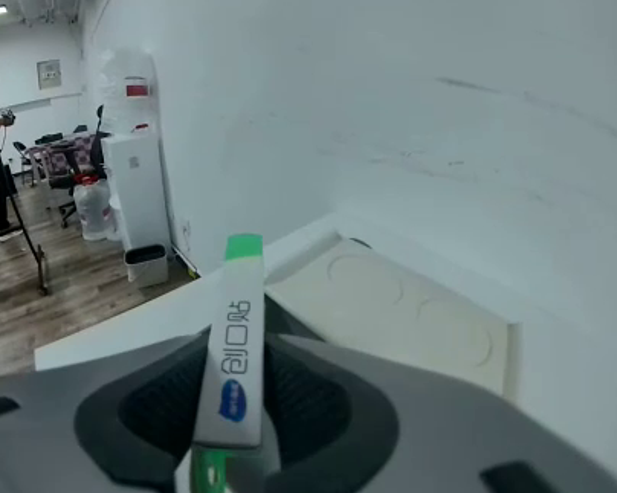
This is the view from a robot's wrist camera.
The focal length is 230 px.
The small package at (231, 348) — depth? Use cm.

9.1

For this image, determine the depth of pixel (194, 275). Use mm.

1193

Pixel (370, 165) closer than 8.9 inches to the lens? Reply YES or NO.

NO.

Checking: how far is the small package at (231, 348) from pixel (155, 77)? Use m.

1.308

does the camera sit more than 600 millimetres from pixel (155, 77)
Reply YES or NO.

YES.

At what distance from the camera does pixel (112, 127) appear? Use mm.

788

